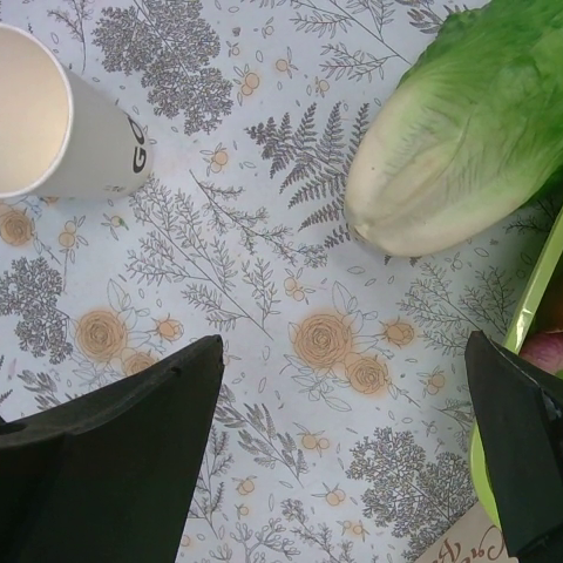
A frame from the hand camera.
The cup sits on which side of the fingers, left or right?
left

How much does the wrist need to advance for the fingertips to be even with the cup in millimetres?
188

